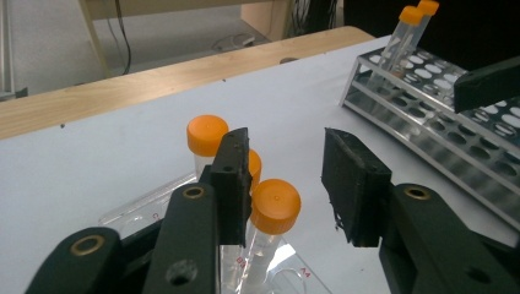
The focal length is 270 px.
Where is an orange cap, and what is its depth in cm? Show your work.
Position in the image: (276, 202)
Opposite edges: (273, 234), (277, 179)
Apparent span = sqrt((277 - 273)^2 + (234 - 179)^2) = 55 px
Real span ≈ 2.2 cm
Depth = focal length * real span / apparent span = 270 * 2.2 / 55 = 10.8 cm
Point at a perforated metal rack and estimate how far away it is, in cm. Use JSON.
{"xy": [466, 142], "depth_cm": 26.2}
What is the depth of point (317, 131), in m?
0.32
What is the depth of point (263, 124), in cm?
32.2
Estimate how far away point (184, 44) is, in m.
1.89
